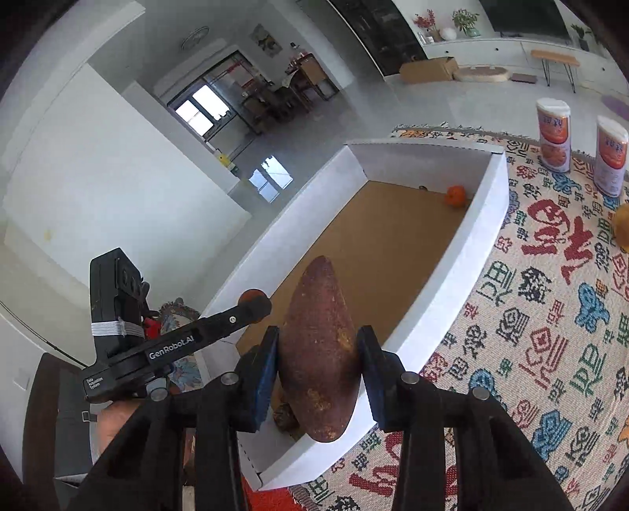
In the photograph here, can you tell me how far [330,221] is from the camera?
1.522 feet

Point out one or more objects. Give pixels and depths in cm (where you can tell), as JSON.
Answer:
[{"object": "brown sweet potato", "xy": [319, 350], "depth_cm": 9.6}, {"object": "patterned tablecloth", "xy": [542, 314]}]

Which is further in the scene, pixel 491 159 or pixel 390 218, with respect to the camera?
pixel 390 218

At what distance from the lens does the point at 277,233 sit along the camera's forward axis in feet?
1.33

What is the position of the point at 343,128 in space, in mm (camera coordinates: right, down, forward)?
(246, -1405, 2095)

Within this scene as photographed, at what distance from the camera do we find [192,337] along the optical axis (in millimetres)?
140

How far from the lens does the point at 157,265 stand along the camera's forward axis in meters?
1.70

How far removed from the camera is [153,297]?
69.37 inches

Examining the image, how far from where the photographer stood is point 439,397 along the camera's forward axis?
6.2 centimetres

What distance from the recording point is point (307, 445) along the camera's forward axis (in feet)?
0.54

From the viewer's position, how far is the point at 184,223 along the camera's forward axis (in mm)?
1708

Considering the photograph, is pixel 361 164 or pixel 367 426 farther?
pixel 361 164

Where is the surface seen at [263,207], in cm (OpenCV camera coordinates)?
(-47.3, -54.7, 202.0)

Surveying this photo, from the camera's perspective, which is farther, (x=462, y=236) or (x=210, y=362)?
(x=210, y=362)

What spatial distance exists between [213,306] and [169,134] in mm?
3040

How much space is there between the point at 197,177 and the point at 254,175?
121.0 centimetres

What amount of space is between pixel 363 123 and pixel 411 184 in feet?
6.55

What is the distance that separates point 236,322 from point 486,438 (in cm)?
18.1
